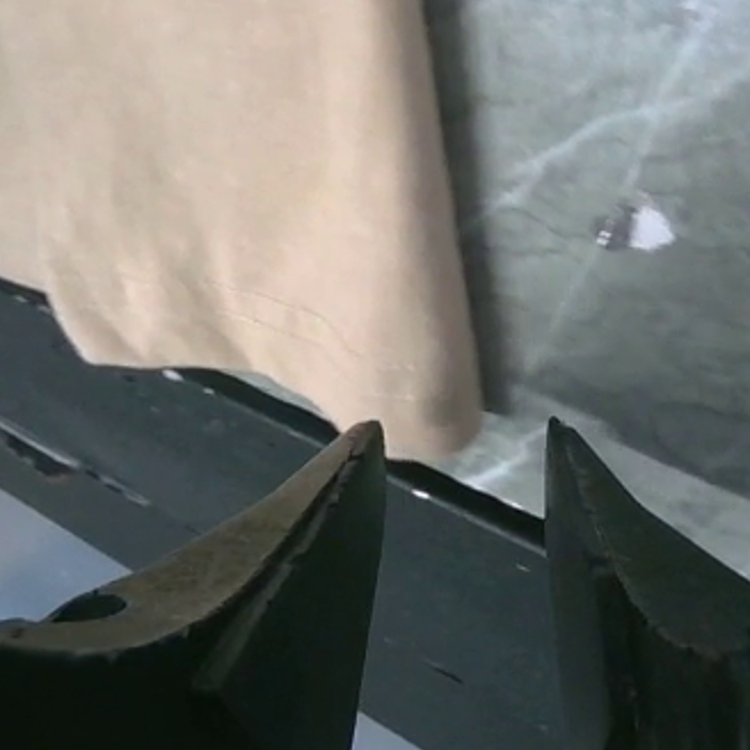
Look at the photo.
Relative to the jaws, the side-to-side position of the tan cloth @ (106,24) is 2.6 inches to the left.
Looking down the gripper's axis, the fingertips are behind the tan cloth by 2.6 inches.
